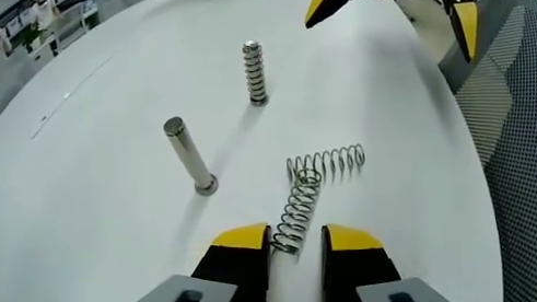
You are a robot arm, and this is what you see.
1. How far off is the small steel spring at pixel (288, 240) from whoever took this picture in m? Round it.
0.12
